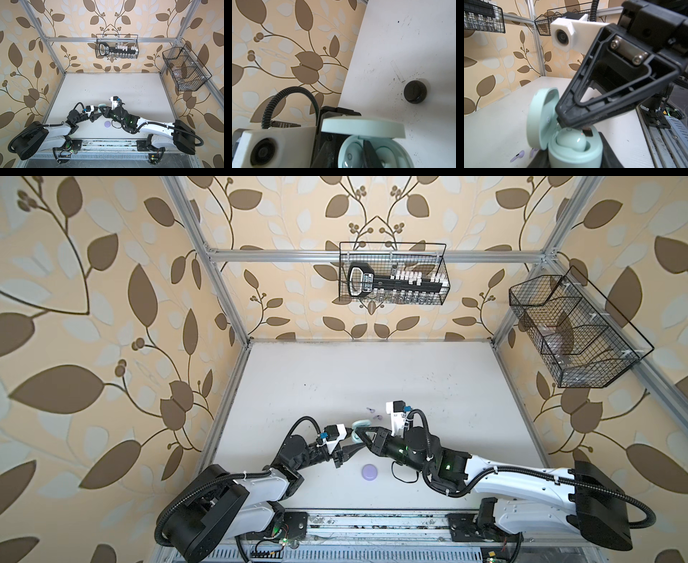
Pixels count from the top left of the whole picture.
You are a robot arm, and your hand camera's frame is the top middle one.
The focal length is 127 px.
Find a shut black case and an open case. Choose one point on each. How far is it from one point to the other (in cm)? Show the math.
Shut black case: at (415, 92), depth ≈ 27.5 cm
Open case: at (404, 163), depth ≈ 8.1 cm
Offset in the image plane ≈ 11.1 cm
Depth offset = 27.5 - 8.1 = 19.4 cm
Straight-line distance = sqrt(offset in the image plane^2 + depth offset^2) = sqrt(11.1^2 + 19.4^2) = 22.4 cm
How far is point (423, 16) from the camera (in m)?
0.343
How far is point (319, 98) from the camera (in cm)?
65.4
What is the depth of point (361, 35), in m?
0.642
